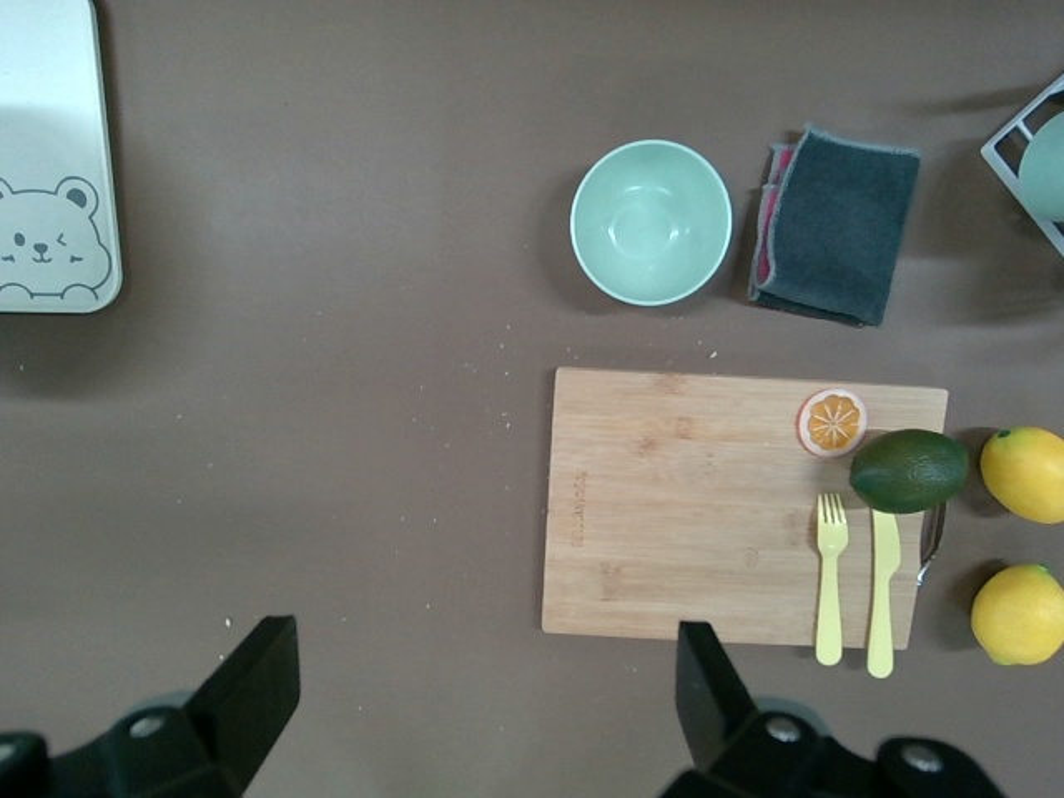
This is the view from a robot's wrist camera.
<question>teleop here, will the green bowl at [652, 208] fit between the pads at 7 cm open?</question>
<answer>no</answer>
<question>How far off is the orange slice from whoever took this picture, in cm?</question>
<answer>~53 cm</answer>
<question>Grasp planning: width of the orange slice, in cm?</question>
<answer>~6 cm</answer>
